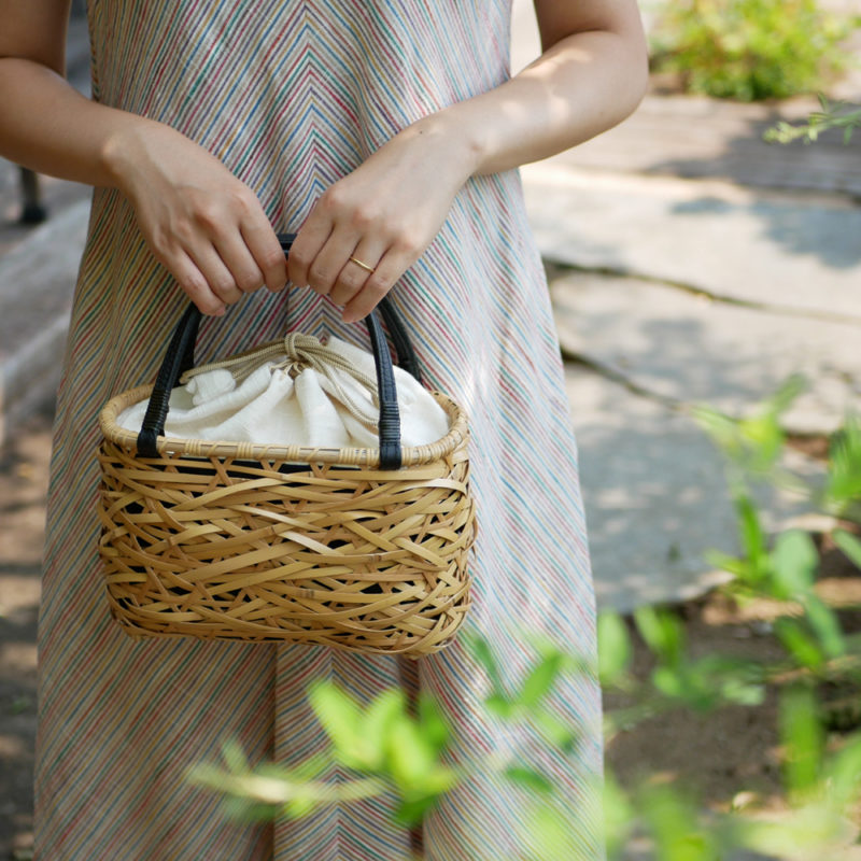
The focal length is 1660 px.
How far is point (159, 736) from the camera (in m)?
1.381
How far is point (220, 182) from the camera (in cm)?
118.9
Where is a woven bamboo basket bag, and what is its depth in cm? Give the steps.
Position in the image: (285, 523)
Opposite edges: (101, 510), (473, 539)
Size in the image = sqrt((473 - 101)^2 + (539 - 510)^2) = 373 px
Real size: about 24.8 cm
Distance from the camera = focal length * real size / size in the image = 1660 * 24.8 / 373 = 110.4 cm
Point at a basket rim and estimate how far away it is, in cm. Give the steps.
Position in the image: (280, 451)
Opposite edges: (102, 432), (461, 445)
Size in the image = sqrt((461 - 102)^2 + (445 - 432)^2) = 359 px
Real size: about 23.6 cm
Distance from the camera = focal length * real size / size in the image = 1660 * 23.6 / 359 = 109.1 cm
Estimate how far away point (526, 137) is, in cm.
129.5
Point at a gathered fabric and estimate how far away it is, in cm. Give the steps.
Position in the image: (295, 399)
Opposite edges: (121, 412), (437, 403)
Size in the image = sqrt((437 - 121)^2 + (412 - 403)^2) = 316 px
Real size: about 22.0 cm
Distance from the camera = focal length * real size / size in the image = 1660 * 22.0 / 316 = 115.6 cm
